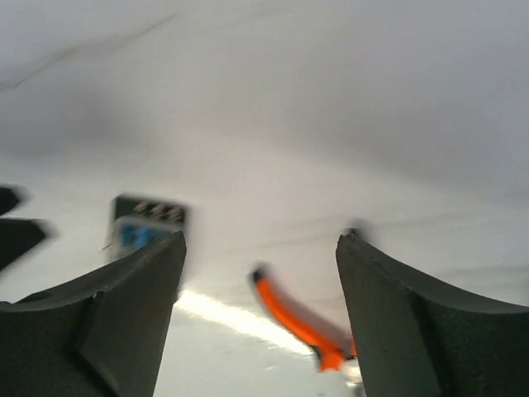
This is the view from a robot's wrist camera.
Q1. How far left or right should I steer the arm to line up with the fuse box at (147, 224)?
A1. Approximately 10.0 centimetres to the left.

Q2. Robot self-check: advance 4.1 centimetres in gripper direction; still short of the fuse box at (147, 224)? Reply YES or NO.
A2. YES.

